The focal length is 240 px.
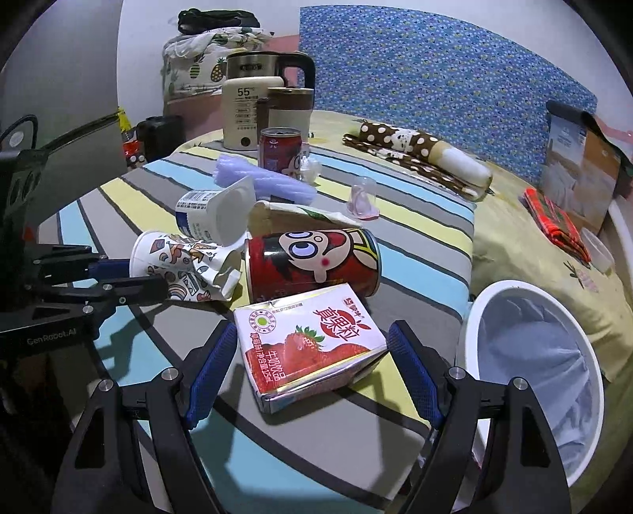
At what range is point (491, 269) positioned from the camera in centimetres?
43.8

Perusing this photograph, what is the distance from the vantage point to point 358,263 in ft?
0.483

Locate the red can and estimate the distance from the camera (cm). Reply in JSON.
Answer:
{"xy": [313, 265], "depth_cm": 14.1}

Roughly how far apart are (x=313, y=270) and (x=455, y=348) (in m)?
0.124

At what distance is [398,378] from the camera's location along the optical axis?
0.134m

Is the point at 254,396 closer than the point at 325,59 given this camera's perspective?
Yes

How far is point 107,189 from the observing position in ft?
1.032

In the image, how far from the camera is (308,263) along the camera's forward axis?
0.141 m

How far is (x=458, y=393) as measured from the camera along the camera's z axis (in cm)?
6.1

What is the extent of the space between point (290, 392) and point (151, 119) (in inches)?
56.96

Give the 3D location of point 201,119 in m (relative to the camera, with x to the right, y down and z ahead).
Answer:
(-0.567, -0.748, 1.023)

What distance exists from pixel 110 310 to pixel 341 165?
40.8cm

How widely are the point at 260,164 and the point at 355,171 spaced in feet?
0.619

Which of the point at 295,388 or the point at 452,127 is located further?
the point at 452,127

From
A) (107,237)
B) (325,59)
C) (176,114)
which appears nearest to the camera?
(107,237)

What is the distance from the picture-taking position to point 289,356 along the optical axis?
0.352 feet

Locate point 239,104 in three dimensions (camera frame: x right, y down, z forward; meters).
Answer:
(-0.138, -0.308, 0.389)

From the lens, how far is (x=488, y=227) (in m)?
0.461

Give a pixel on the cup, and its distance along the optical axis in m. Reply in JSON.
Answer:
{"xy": [178, 265], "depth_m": 0.153}
